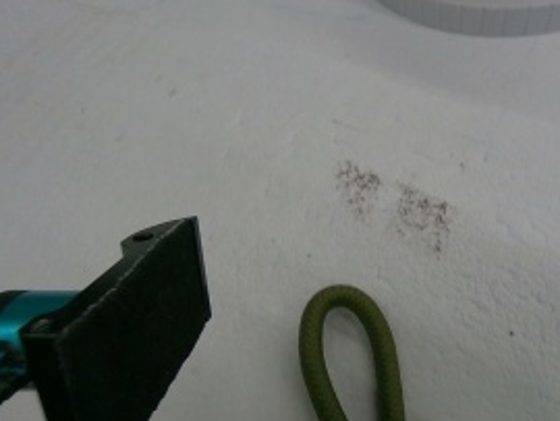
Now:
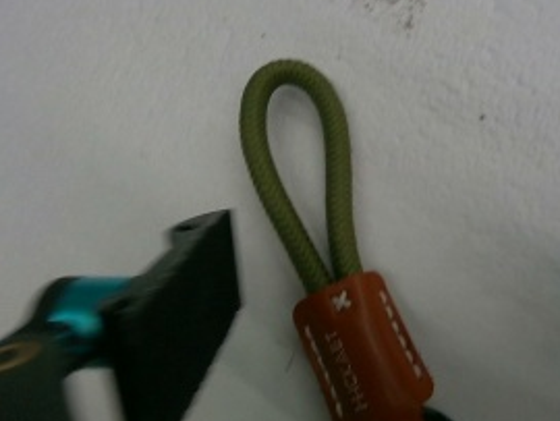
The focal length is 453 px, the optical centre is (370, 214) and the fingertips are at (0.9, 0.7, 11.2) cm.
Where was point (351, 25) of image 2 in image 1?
[387, 248]
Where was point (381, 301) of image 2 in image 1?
out of view
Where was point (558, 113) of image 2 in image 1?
out of view
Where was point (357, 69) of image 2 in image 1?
[396, 288]
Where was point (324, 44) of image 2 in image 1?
[364, 265]
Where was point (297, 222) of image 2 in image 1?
out of view
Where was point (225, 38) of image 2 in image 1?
[273, 257]
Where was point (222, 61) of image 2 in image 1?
[272, 278]
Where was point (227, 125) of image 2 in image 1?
[280, 342]
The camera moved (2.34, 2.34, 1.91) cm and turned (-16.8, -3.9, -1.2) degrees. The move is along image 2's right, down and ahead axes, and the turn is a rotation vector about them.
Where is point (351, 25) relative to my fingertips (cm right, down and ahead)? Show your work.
In image 1: (387, 248)
Lens distortion: small
Without the rotation = (387, 248) rotated by (16.8, 3.9, 1.2) degrees = (420, 114)
Shift in y = 114 - 25 = 89 px
Pixels from centre = 114 - 214 = -100 px
Depth = (focal length · move down - pixels from centre · move ahead) / shift = (453 · 2.34 - (-100) · 1.91) / 89 = (1060.02 - (-191)) / 89 = 1251.02 / 89 = 14.1 cm
Right of the camera = (x - centre x) · depth / focal length = (351 - 370) · 14.1 / 453 = -0.6 cm
Down from the camera = (y - centre y) · depth / focal length = (25 - 214) · 14.1 / 453 = -5.9 cm
From the fingertips = (right, down, depth) - fingertips = (-0.6, -5.9, 14.1) - (0.9, 0.7, 11.2) = (-1.5, -6.6, 2.9) cm
Would closing now pinch that exact spot? no
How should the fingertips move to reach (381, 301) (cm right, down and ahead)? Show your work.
In image 1: out of view, so can't triangulate
Depth by eye ≈ 10.9 cm
Right of the camera = (x - centre x) · depth / focal length = (381 - 370) · 10.9 / 453 = 0.3 cm
Down from the camera = (y - centre y) · depth / focal length = (301 - 214) · 10.9 / 453 = 2.1 cm
From the fingertips = (right, down, depth) - fingertips = (0.3, 2.1, 10.9) - (0.9, 0.7, 11.2) = (-0.6, 1.4, -0.3) cm
Would closing now pinch that exact spot? maybe
